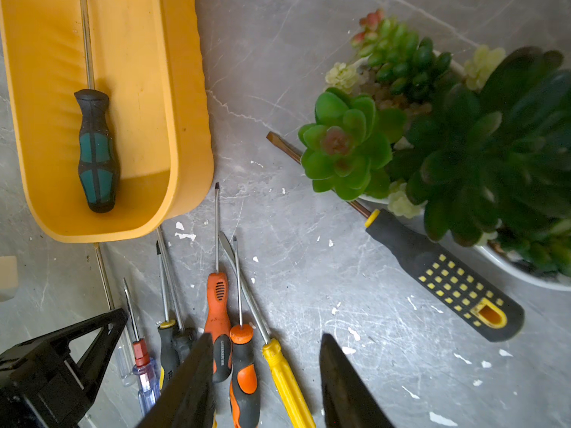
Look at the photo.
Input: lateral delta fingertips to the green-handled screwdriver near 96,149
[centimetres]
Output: left: 15.5cm
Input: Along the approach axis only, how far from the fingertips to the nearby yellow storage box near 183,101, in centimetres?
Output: ~12.7cm
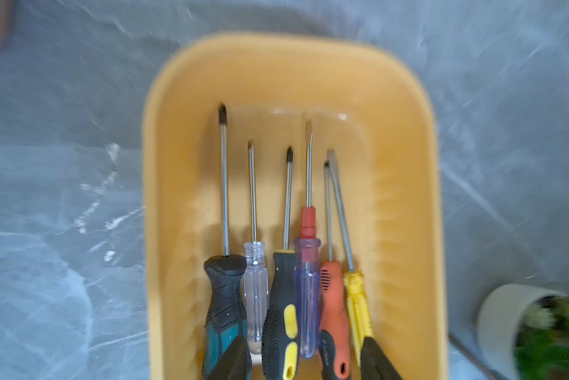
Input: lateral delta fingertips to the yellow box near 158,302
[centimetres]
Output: left: 6.9cm
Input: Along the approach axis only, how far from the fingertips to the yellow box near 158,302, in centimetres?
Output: ~2.9cm
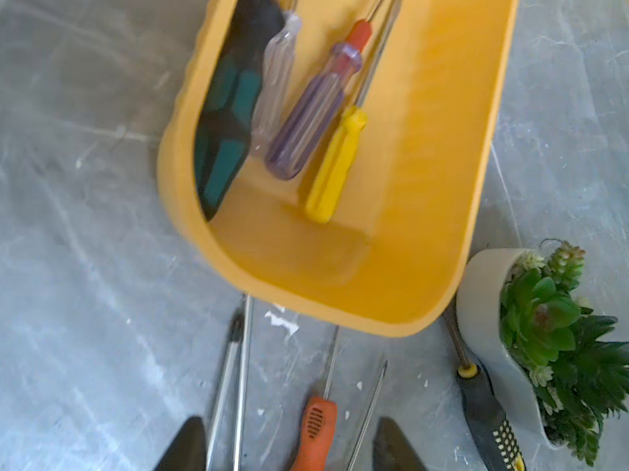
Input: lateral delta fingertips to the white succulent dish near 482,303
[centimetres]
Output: right: 14.0cm
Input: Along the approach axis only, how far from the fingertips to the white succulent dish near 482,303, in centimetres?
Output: ~17.7cm
